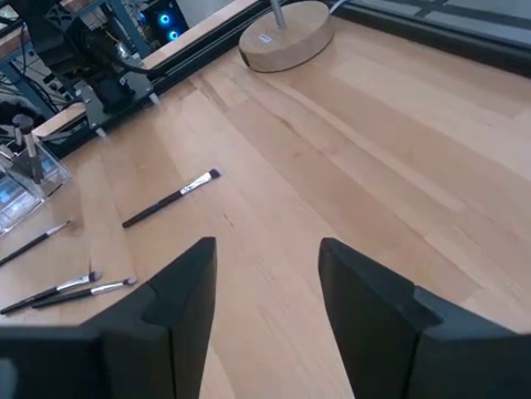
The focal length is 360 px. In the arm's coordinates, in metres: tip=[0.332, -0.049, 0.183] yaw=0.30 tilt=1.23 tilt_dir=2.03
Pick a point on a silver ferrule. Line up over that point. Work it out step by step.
Silver ferrule: at (205, 178)
Going straight down, the gripper lands: below the image
Error right in the image ≈ -0.120 m
Error up in the image ≈ 0.268 m
Image right, in the arm's axes = (cos(yaw), sin(yaw)) = (cos(0.30), sin(0.30)) = (0.955, 0.296)
Image up, in the arm's axes = (-sin(yaw), cos(yaw)) = (-0.296, 0.955)
Move = error right · image right + error up · image up = -0.120 · (0.955, 0.296) + 0.268 · (-0.296, 0.955) = (-0.194, 0.220) m
New position = tip + move = (0.332, -0.049) + (-0.194, 0.220) = (0.138, 0.171) m
Length of the move = √((-0.194)² + 0.220²) = 0.293 m
Lined up to begin with (within 0.02 m)? 0.293 ≥ 0.02, so no
